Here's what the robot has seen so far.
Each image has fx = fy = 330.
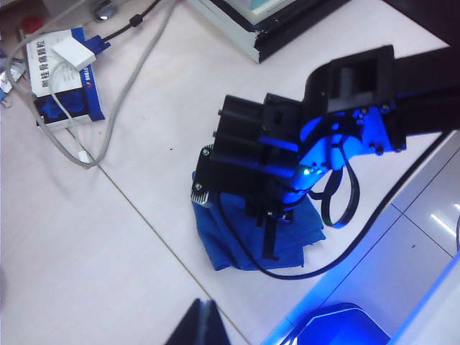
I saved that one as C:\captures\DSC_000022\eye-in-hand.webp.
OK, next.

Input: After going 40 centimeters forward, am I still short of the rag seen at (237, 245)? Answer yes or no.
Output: No
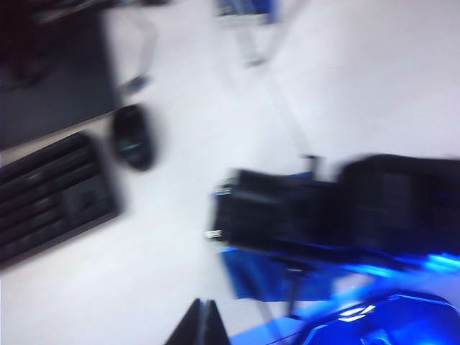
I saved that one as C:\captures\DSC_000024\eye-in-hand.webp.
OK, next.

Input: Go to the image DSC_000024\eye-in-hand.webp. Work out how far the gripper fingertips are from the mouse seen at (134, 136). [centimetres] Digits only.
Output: 41.3
